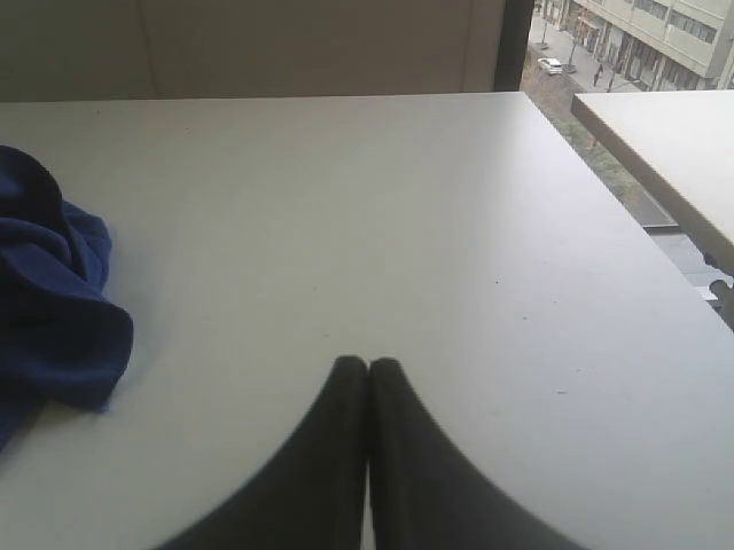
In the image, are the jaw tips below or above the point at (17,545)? above
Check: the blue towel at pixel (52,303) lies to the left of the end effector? yep
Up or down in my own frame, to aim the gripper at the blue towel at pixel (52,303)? down
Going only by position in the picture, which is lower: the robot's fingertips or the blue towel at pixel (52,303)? the robot's fingertips
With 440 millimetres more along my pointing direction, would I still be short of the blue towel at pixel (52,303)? nope
